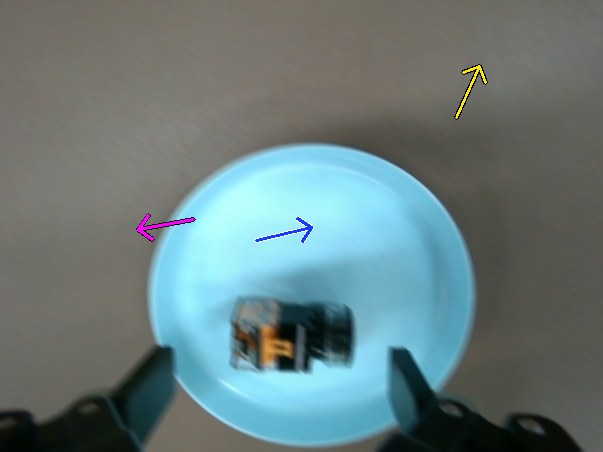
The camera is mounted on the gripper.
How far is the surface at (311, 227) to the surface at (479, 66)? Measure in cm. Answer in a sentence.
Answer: The surface at (479, 66) lies at a distance from the surface at (311, 227) of about 12.9 cm.
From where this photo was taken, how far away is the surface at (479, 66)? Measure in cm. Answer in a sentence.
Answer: The surface at (479, 66) is at a depth of 20.0 cm.
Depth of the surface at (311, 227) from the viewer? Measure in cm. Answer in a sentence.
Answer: The surface at (311, 227) appears at a camera distance of 21.5 cm.
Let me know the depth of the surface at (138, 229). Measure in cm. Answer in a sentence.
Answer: The surface at (138, 229) is at a depth of 21.8 cm.
